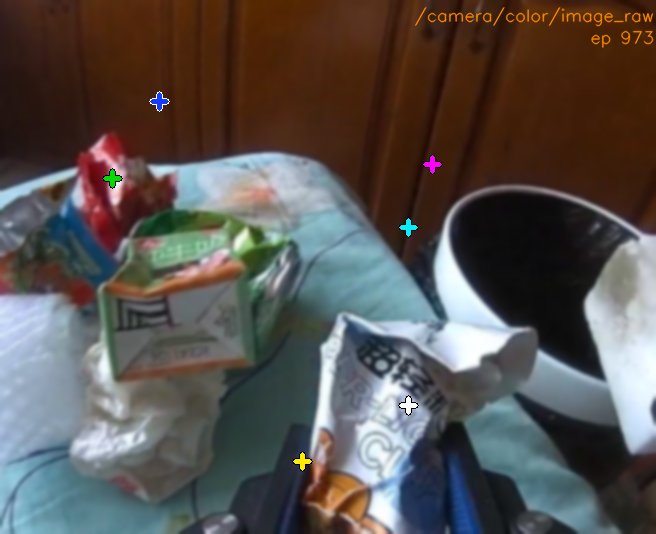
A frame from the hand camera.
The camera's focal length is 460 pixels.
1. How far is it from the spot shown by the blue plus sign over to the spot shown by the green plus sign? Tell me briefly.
Around 74.6 cm.
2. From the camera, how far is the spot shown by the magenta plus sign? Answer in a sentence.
The spot shown by the magenta plus sign sits about 75.5 cm away.
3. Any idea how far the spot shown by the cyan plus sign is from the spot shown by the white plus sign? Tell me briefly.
76.5 cm or so.
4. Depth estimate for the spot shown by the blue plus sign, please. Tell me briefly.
Maybe 89.6 cm.
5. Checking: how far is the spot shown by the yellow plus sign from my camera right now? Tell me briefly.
About 9.5 cm from the camera.
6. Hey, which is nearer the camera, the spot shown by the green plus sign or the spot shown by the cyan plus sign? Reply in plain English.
Going with the spot shown by the green plus sign.
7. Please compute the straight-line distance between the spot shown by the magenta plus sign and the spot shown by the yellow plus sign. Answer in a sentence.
That's roughly 71.6 cm.
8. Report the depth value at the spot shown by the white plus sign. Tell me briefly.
10.1 cm.
